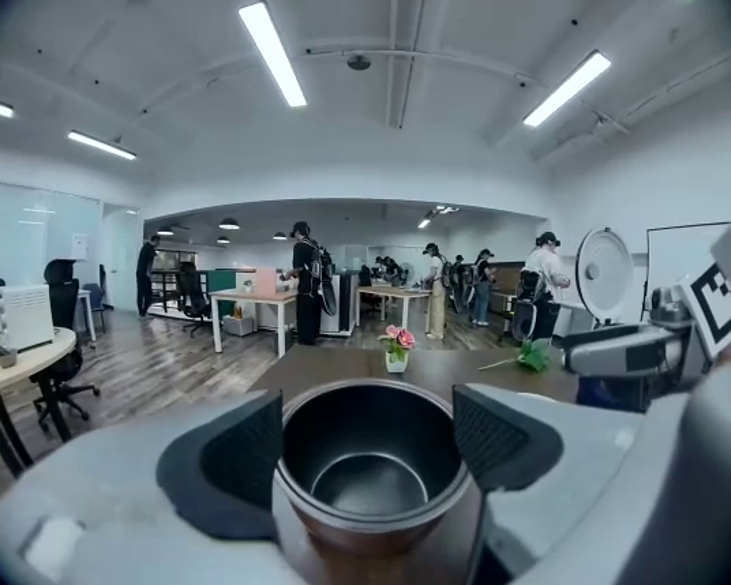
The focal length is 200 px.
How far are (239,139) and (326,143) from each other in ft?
5.257

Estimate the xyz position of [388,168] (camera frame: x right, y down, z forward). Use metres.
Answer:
(0.329, -1.835, 2.744)

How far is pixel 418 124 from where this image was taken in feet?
8.478

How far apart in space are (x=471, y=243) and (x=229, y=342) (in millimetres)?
5641

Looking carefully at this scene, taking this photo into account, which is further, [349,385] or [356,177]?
[356,177]

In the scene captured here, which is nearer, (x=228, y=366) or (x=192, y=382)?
(x=192, y=382)

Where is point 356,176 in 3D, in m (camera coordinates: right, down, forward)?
(-0.135, -1.711, 2.785)

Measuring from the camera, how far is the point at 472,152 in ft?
8.579

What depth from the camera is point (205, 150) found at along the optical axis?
2773 millimetres

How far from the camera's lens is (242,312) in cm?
293.2

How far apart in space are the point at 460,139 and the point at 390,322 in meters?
3.463

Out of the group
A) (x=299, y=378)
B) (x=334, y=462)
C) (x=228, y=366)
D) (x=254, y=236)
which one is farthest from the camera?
(x=254, y=236)

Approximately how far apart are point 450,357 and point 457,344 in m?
2.430

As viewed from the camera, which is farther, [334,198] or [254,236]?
[254,236]

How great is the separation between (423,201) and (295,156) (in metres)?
2.106

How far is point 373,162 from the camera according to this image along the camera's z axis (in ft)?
9.003

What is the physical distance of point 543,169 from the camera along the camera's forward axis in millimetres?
2523

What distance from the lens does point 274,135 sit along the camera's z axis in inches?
106.22

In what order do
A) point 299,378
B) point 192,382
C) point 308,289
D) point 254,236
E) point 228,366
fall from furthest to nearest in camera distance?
point 254,236
point 308,289
point 228,366
point 192,382
point 299,378

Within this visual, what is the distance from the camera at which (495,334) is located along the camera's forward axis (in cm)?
321.5

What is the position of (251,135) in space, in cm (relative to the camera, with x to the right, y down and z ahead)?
(-192.7, -262.0, 269.4)

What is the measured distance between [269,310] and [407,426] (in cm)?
315.5

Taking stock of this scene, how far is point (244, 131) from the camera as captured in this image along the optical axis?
8.768 ft
